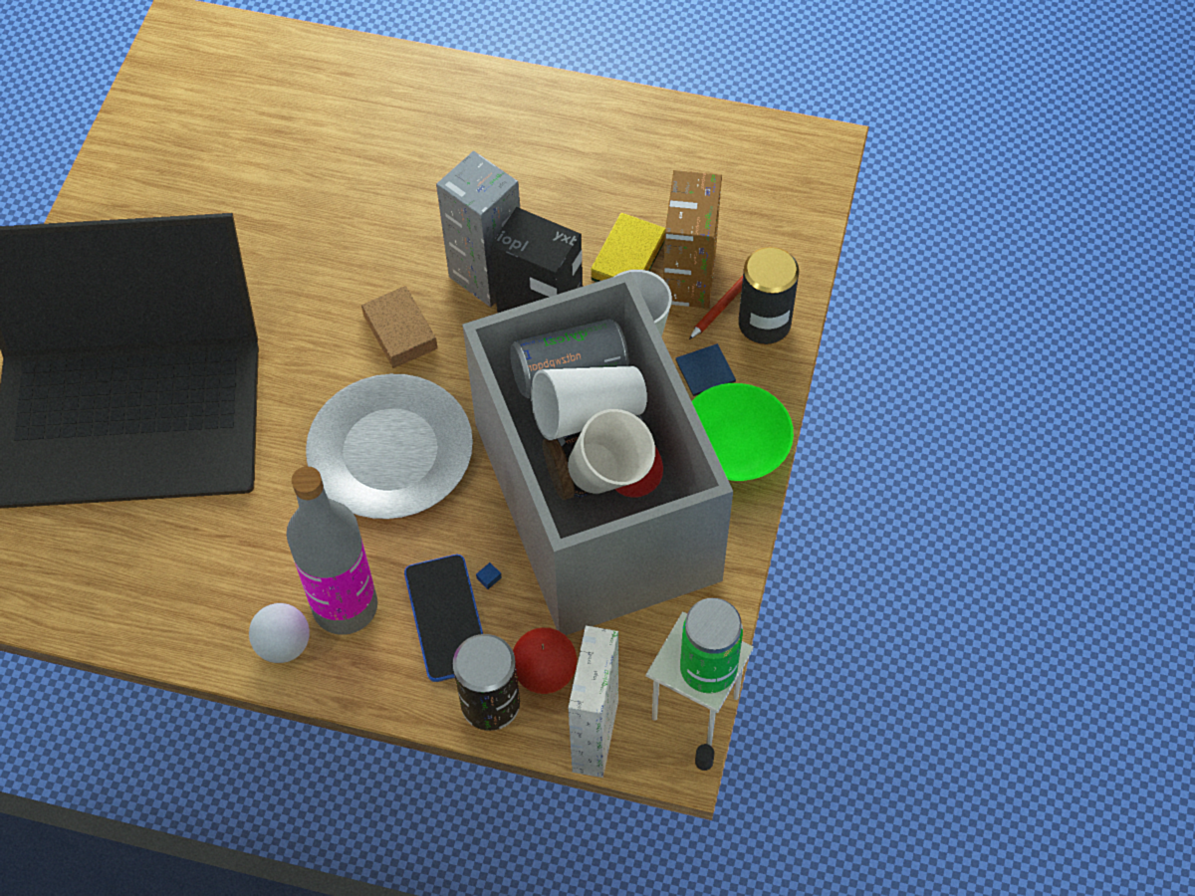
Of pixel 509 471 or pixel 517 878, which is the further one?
pixel 517 878

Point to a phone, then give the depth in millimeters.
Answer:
(442, 611), 2098 millimeters

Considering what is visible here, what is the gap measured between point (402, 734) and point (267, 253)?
0.684 m

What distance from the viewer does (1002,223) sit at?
124.48 inches

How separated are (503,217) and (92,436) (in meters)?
0.560

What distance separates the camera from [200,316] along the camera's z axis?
7.359 feet

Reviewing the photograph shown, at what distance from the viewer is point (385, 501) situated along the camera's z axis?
2.167 metres

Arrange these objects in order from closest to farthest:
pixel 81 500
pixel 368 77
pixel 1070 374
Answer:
pixel 81 500 → pixel 368 77 → pixel 1070 374

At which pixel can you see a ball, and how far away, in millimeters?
[279, 633], 2027 millimeters

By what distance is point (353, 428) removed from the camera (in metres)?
2.224

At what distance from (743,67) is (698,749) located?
169.6 centimetres

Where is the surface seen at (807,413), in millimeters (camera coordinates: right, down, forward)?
(339, -56, 2978)

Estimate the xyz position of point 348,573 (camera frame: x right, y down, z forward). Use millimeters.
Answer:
(-268, 135, 1975)

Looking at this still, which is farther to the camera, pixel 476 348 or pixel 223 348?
pixel 223 348

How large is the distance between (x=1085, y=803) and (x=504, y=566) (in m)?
1.034

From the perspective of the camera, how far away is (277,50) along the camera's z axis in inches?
99.44

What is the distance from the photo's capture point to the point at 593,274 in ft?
7.605

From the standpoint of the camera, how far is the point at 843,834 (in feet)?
8.639

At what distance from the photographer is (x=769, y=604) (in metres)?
2.812
